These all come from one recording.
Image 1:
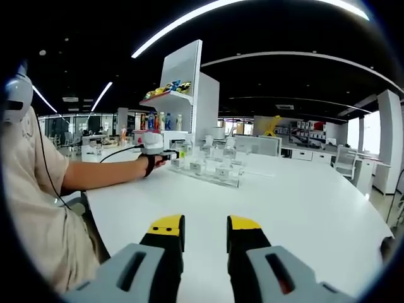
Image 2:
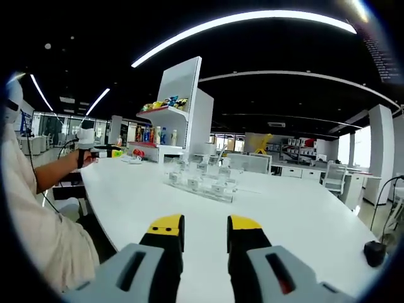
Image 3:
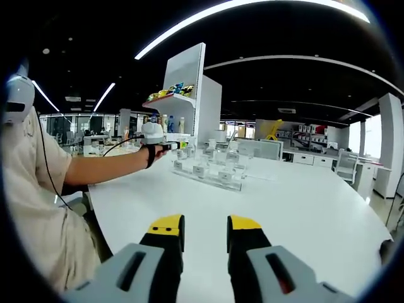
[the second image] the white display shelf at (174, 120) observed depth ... 1.455 metres
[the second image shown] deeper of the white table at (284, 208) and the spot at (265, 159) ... The spot at (265, 159)
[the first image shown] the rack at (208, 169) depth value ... 0.476 metres
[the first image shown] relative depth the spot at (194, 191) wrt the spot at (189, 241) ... 0.195 metres
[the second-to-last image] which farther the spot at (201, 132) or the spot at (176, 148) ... The spot at (201, 132)
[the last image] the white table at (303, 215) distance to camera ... 0.244 metres
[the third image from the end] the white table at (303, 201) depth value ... 0.290 metres
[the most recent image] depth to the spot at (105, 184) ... 0.343 metres
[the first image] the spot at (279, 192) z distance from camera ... 0.362 metres
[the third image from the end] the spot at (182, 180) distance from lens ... 0.457 metres
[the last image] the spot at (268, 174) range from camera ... 0.621 metres
